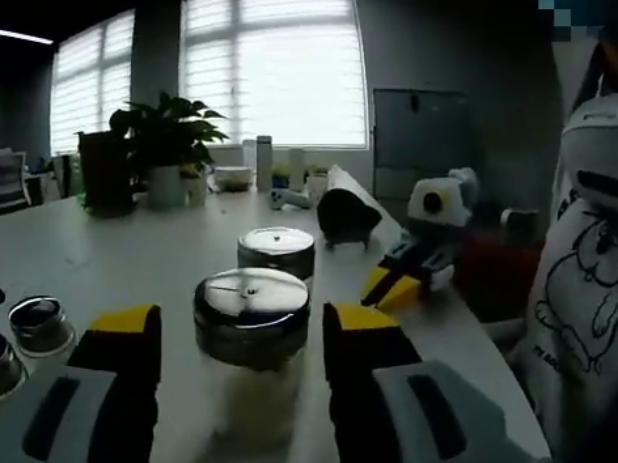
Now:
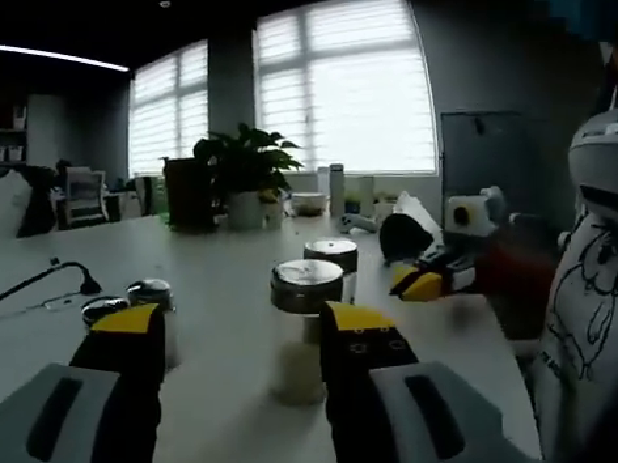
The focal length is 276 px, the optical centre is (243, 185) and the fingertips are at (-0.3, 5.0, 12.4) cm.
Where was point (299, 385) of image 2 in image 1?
[248, 425]
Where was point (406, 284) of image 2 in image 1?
[382, 291]
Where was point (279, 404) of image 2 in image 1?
[227, 450]
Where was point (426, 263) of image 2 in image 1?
[393, 259]
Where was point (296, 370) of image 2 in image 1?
[244, 406]
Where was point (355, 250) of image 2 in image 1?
[311, 247]
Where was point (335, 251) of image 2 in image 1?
[284, 250]
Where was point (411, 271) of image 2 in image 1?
[384, 274]
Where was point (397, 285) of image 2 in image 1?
[371, 293]
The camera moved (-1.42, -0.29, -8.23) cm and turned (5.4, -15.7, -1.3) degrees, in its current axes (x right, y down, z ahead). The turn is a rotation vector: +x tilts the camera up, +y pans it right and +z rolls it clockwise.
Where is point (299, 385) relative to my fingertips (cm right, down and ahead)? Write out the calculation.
Same point in image 1: (248, 425)
Lens distortion: too large to triangulate
Depth: about 17.6 cm
Right of the camera: about 4.5 cm
Down from the camera: about 16.2 cm
From the fingertips = (right, down, depth) - fingertips = (4.5, 16.2, 17.6) - (-0.3, 5.0, 12.4) = (4.8, 11.2, 5.2) cm
Is that point where the fingertips would close? no
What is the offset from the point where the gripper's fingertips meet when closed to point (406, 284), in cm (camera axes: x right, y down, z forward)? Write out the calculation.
Same point in image 1: (382, 291)
Lens distortion: too large to triangulate
Depth: about 24.5 cm
Right of the camera: about 17.5 cm
Down from the camera: about 10.7 cm
From the fingertips = (right, down, depth) - fingertips = (17.5, 10.7, 24.5) - (-0.3, 5.0, 12.4) = (17.8, 5.7, 12.1) cm
Is that point where the fingertips would close? no
